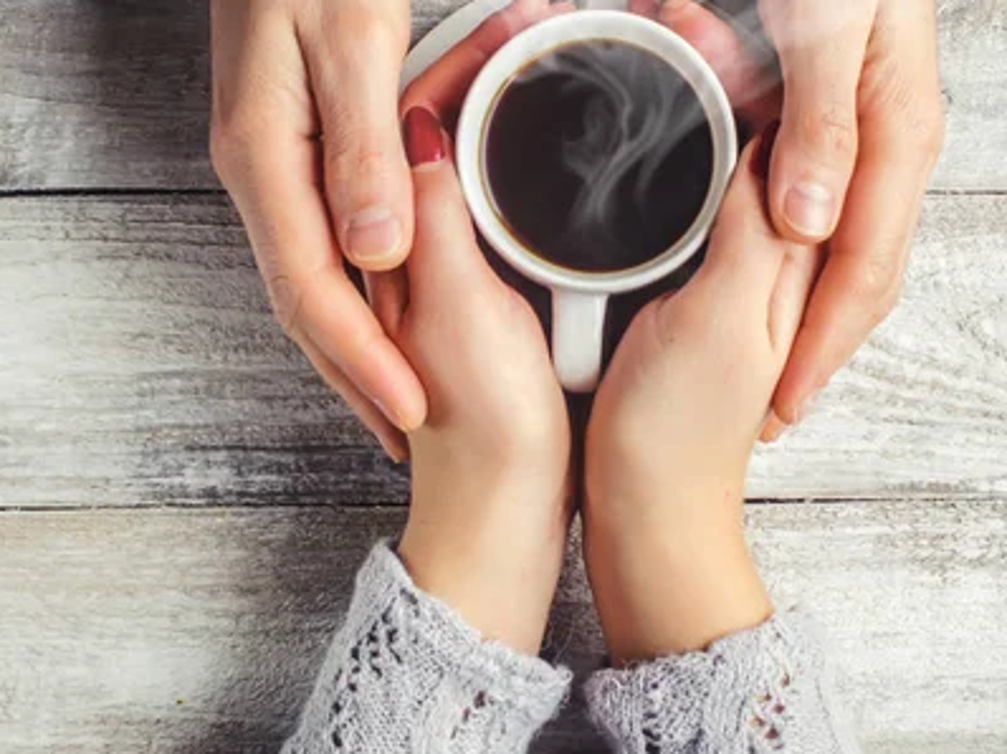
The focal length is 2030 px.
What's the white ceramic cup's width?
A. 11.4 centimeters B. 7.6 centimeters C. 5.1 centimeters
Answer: B
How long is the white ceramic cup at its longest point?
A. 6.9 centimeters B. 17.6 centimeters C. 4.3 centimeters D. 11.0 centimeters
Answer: D
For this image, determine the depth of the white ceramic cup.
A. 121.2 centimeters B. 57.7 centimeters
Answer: B
